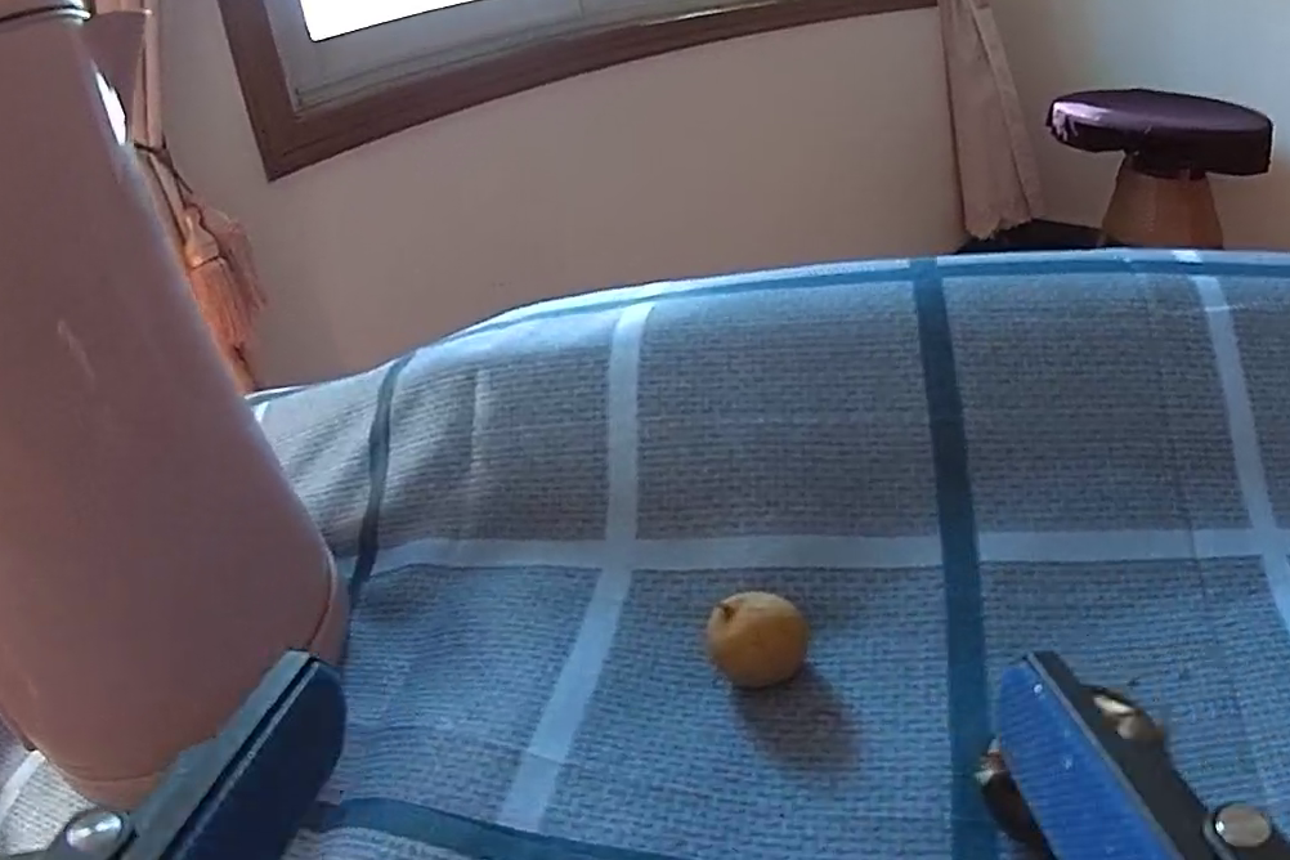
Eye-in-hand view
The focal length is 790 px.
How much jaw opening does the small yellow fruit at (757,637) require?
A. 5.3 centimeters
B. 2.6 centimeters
B
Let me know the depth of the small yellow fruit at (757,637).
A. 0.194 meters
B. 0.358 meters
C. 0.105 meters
A
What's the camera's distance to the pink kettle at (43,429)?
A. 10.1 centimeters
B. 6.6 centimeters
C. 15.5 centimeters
C
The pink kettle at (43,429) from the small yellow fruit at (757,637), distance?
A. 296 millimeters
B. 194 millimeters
B
